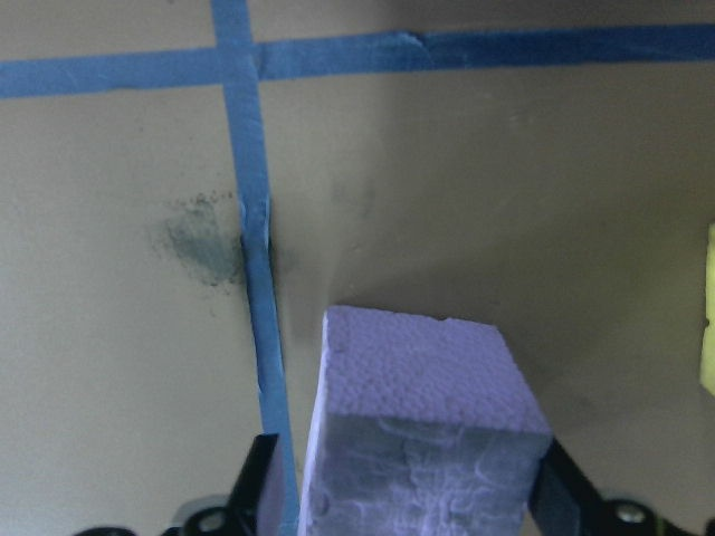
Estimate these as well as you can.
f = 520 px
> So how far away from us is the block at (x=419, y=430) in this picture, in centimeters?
Its depth is about 12.5 centimeters.
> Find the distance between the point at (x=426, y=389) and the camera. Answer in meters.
Roughly 0.137 meters from the viewpoint.
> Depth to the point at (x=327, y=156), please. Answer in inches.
Its depth is about 6.2 inches.
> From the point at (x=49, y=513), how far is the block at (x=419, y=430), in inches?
Roughly 6.9 inches.
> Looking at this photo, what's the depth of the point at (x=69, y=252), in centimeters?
Its depth is about 16.7 centimeters.
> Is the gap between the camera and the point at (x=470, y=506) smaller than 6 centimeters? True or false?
false
